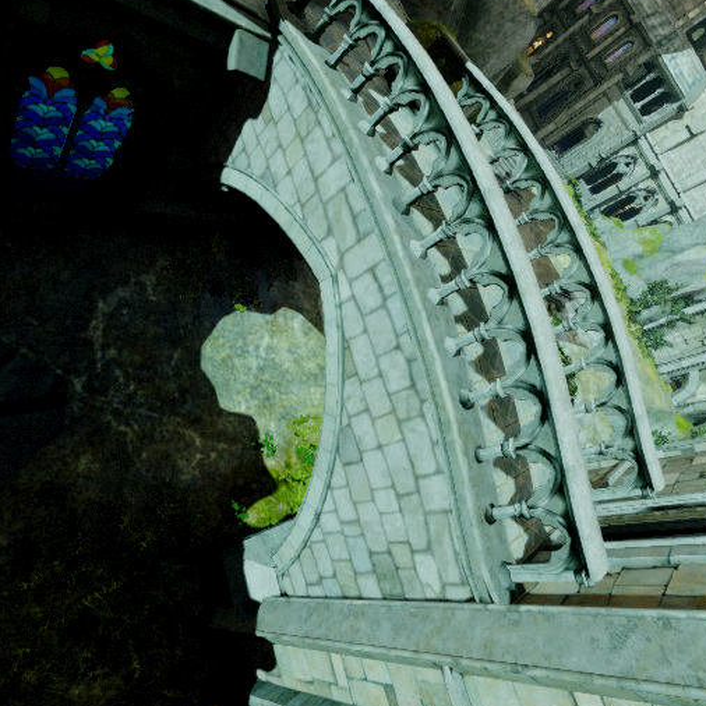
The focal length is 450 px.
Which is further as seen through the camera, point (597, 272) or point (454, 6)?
point (454, 6)

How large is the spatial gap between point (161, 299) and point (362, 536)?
7277mm

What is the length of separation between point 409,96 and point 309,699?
901 centimetres

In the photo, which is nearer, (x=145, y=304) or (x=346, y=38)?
(x=346, y=38)

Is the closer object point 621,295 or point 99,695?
point 99,695

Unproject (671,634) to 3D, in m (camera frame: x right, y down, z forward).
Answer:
(2.52, 2.23, 3.84)

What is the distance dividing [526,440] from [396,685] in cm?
378

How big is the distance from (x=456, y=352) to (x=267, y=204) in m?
4.23

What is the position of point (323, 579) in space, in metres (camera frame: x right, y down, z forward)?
(-0.51, 3.64, 7.32)

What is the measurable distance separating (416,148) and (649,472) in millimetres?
5796

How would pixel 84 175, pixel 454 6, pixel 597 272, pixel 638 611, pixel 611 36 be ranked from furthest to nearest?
pixel 611 36, pixel 454 6, pixel 84 175, pixel 597 272, pixel 638 611

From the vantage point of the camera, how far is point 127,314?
32.2 ft

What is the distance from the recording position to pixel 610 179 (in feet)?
138

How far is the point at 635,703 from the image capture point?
13.9 ft

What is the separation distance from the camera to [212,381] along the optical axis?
1103 cm

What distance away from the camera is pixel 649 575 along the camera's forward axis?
5.12 metres

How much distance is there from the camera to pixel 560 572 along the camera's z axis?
16.5 feet

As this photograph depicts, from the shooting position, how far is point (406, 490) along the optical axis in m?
6.06

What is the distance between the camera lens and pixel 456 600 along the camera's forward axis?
5675 mm

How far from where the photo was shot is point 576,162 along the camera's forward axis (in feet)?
126

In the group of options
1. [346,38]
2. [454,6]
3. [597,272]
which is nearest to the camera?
[346,38]

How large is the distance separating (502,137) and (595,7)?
36839mm

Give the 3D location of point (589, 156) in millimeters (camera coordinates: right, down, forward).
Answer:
(19449, -16340, 37857)
